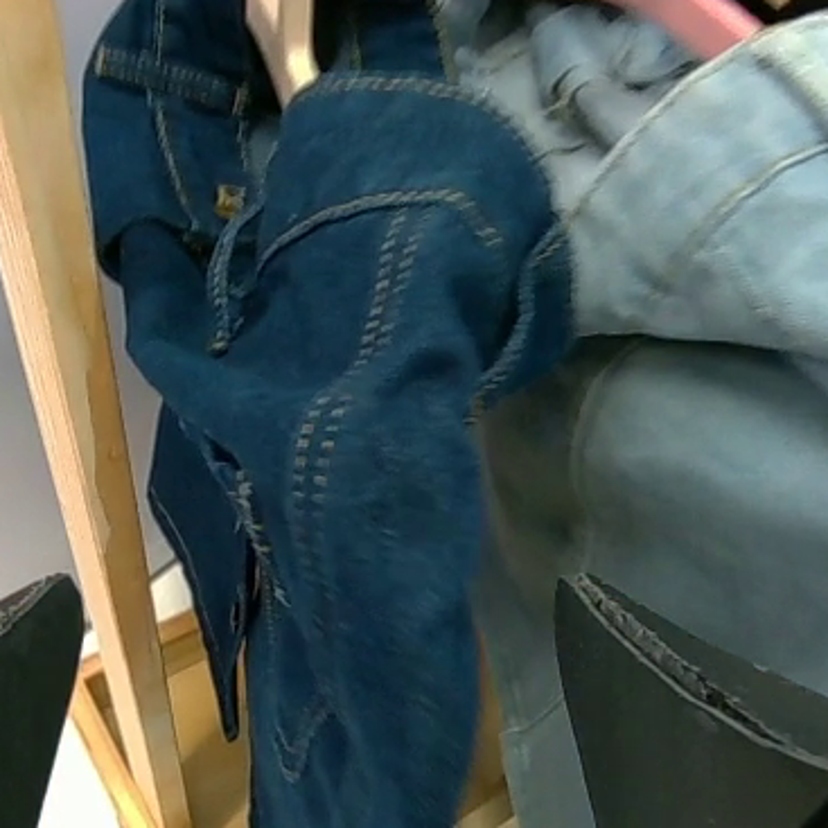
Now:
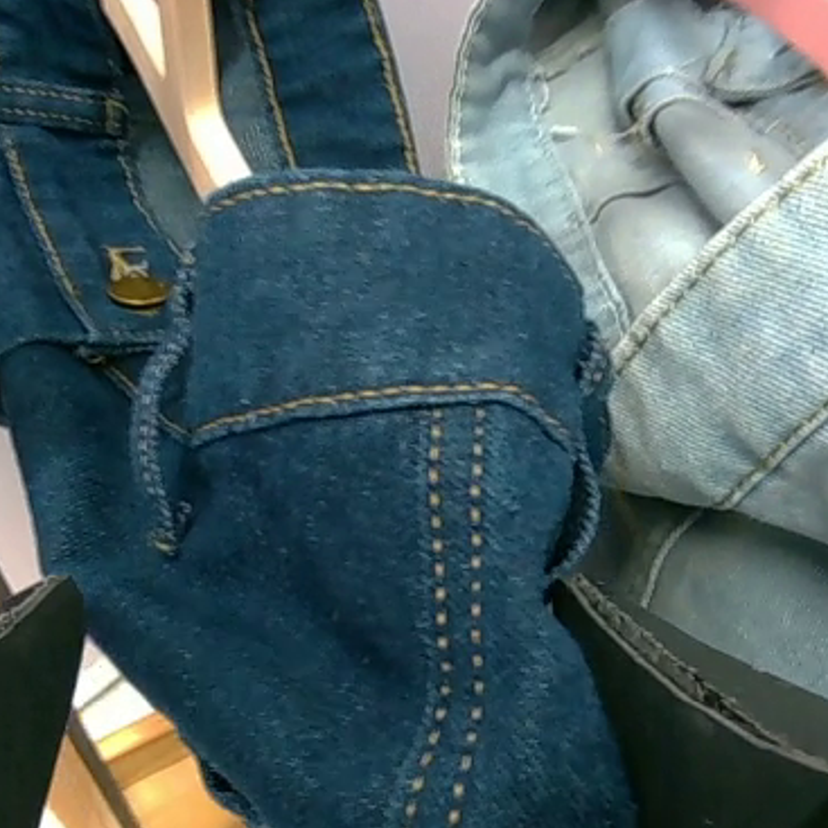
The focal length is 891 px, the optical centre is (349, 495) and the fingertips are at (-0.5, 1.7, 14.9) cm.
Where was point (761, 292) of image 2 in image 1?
[655, 167]
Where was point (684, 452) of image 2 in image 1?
[608, 287]
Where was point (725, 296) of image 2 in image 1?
[632, 173]
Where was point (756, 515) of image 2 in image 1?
[655, 332]
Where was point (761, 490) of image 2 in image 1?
[658, 308]
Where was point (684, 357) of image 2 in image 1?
[606, 219]
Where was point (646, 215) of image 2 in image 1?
[569, 163]
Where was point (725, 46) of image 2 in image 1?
[624, 46]
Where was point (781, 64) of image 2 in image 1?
[665, 59]
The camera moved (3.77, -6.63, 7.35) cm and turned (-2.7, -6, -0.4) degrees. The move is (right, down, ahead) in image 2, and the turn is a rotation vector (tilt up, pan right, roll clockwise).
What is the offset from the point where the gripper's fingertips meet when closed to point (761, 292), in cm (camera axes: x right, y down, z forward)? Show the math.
In image 1: (655, 167)
Lens distortion: small
Corrected for the turn = (655, 167) rotated by (2.7, 6, 0.4) degrees = (773, 105)
Parallax in y = 105 - 292 = -187 px
Pixels from centre = 105 - 495 = -390 px
Depth = (focal length * move down - pixels from centre * move ahead) / parallax = (891 * (-6.63) - (-390) * 7.35) / (-187) = (-5907.33 - (-2866.5)) / (-187) = -3040.83 / (-187) = 16.3 cm
Right of the camera = (x - centre x) * depth / focal length = (761 - 349) * 16.3 / 891 = 7.5 cm
Down from the camera = (y - centre y) * depth / focal length = (292 - 495) * 16.3 / 891 = -3.7 cm
From the fingertips = (right, down, depth) - fingertips = (7.5, -3.7, 16.3) - (-0.5, 1.7, 14.9) = (8.0, -5.4, 1.4) cm
Between the fingers? no
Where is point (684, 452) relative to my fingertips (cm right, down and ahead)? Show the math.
In image 1: (608, 287)
Lens distortion: small
Corrected for the turn = (608, 287) rotated by (2.7, 6, 0.4) degrees = (718, 236)
Parallax in y = 236 - 452 = -216 px
Pixels from centre = 236 - 495 = -259 px
Depth = (focal length * move down - pixels from centre * move ahead) / parallax = (891 * (-6.63) - (-259) * 7.35) / (-216) = (-5907.33 - (-1903.65)) / (-216) = -4003.68 / (-216) = 18.5 cm
Right of the camera = (x - centre x) * depth / focal length = (684 - 349) * 18.5 / 891 = 7.0 cm
Down from the camera = (y - centre y) * depth / focal length = (452 - 495) * 18.5 / 891 = -0.9 cm
From the fingertips = (right, down, depth) - fingertips = (7.0, -0.9, 18.5) - (-0.5, 1.7, 14.9) = (7.5, -2.6, 3.6) cm
Between the fingers? no
